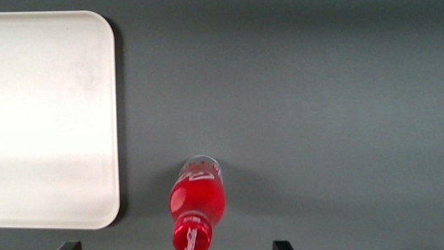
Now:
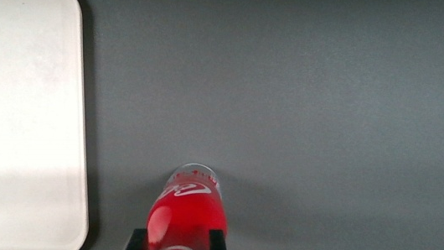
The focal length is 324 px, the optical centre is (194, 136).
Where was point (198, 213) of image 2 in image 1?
[208, 192]
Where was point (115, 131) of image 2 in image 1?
[140, 130]
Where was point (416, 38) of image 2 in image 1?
[374, 59]
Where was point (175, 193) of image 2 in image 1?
[189, 178]
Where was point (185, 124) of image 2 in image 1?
[195, 125]
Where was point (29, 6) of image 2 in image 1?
[72, 31]
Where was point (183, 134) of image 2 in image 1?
[193, 133]
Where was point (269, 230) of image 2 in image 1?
[259, 206]
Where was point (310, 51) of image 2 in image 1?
[292, 69]
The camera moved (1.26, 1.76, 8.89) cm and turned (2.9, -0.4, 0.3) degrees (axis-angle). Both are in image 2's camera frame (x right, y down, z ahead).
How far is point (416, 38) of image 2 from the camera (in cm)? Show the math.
Same point in image 1: (374, 59)
Lens distortion: small
Without the rotation = (374, 59) rotated by (-2.9, 0.4, -0.3) degrees = (375, 75)
Shift in x = 375 - 416 = -41 px
Pixels from centre = 375 - 194 = 181 px
Depth = (focal length * move right - pixels from centre * move ahead) / shift = (324 * 1.26 - 181 * 8.89) / (-41) = (408.24 - 1609.09) / (-41) = -1200.85 / (-41) = 29.3 cm
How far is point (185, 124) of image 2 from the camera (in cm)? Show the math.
Same point in image 1: (195, 125)
Lens distortion: small
Without the rotation = (195, 125) rotated by (-2.9, 0.4, -0.3) degrees = (197, 141)
Shift in y = 141 - 124 = 17 px
Pixels from centre = 141 - 136 = 5 px
Depth = (focal length * move down - pixels from centre * move ahead) / shift = (324 * 1.76 - 5 * 8.89) / 17 = (570.24 - 44.45) / 17 = 525.79 / 17 = 30.9 cm
